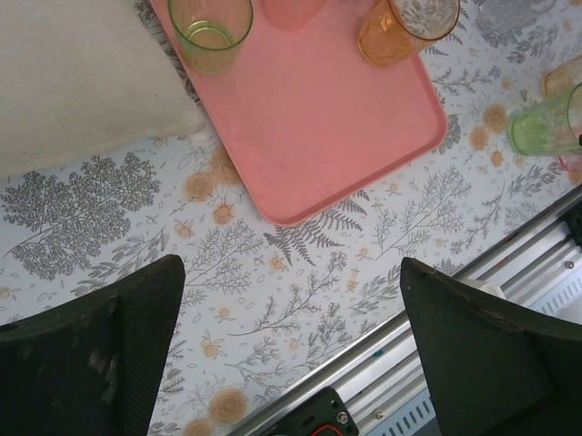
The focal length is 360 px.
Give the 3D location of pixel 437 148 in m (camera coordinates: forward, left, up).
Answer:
(0.459, -0.195, 0.091)

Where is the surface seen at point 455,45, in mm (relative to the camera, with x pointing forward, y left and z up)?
(467, -222, 229)

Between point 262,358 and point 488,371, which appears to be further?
point 262,358

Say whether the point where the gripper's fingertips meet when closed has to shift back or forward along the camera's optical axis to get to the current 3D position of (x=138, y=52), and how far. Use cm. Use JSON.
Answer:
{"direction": "forward", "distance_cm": 12.9}

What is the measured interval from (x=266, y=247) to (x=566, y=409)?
0.348 metres

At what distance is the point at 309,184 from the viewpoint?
0.411 meters

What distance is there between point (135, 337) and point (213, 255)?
28.5 centimetres

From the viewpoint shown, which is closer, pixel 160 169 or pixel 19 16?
pixel 19 16

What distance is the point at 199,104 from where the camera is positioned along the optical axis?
0.384 metres

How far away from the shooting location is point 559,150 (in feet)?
1.406

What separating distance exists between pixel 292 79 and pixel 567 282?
48.4cm

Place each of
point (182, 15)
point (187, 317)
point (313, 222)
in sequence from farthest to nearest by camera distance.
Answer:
point (313, 222), point (187, 317), point (182, 15)

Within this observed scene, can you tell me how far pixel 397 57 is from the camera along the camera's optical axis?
39.9 cm

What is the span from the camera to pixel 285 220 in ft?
1.324

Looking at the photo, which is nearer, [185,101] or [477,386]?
[477,386]

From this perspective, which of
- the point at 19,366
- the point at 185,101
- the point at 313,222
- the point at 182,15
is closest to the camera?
the point at 19,366

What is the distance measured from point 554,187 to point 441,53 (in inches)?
9.99

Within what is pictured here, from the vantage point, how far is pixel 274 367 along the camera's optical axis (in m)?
0.402

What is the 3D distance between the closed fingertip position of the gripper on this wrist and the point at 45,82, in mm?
225

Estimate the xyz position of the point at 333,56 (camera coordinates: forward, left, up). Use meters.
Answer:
(0.420, -0.054, 0.192)

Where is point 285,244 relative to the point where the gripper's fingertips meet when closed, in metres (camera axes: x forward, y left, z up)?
(0.257, 0.004, -0.011)

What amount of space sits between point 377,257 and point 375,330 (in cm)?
8.9

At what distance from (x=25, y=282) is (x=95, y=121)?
18.7cm

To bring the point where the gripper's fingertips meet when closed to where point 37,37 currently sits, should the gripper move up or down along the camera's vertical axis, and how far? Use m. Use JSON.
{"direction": "up", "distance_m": 0.140}

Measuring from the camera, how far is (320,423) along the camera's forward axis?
40.5cm

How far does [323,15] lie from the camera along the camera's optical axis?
0.418 m

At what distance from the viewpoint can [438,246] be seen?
17.98 inches
